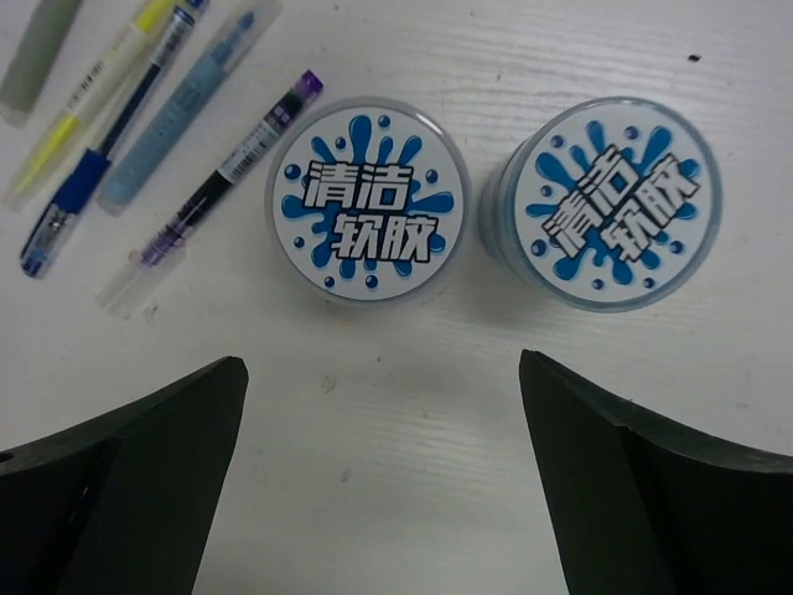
<question>Is the fingertip distance to the blue pen near (245, 24) shorter than 90 mm?
A. Yes
B. No</question>
<answer>B.</answer>
<question>What's the remaining forward stroke to the yellow-green pen near (112, 68)?
A. 97 mm
B. 136 mm</question>
<answer>B.</answer>
<question>Estimate the left/right move needed to align the gripper with the yellow-green pen near (112, 68).
A. 121 mm to the left
B. 121 mm to the right</question>
<answer>A.</answer>
